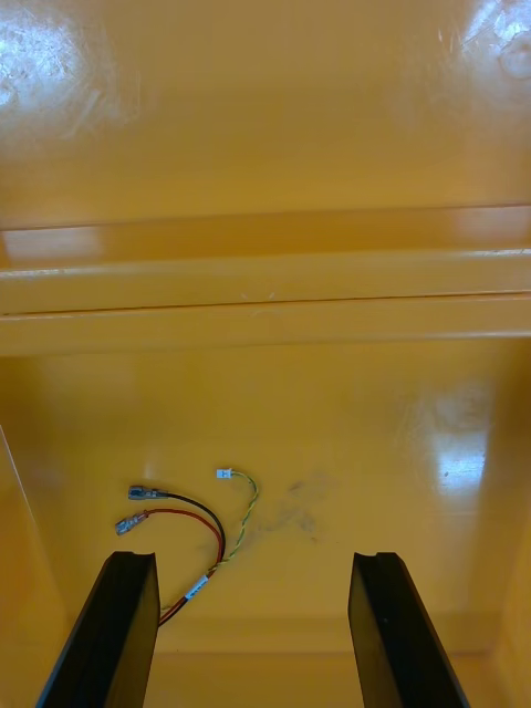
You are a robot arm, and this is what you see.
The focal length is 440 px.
**Question:** The point at 260,92 — depth? Give it in centimeters.
**Answer:** 17.1 centimeters

**Question:** Where along the depth axis is the point at 333,214, counting from the camera? Give it in centimeters.
**Answer:** 18.7 centimeters

**Question:** Camera distance of the point at 215,601? Give it in centimeters.
**Answer:** 29.1 centimeters

**Question:** Could you estimate how far the point at 159,481 is from the camera? Give it in centimeters.
**Answer:** 25.0 centimeters

**Question:** Which one is deeper in the image, the point at 54,531 or the point at 429,368?
**Answer:** the point at 54,531

**Question:** Checking: how far is the point at 201,449 from the point at 260,92? Give it in centimeters.
**Answer:** 17.3 centimeters

**Question:** how far is it the point at 333,214 to the point at 429,368
Give it in centimeters.
**Answer:** 9.1 centimeters

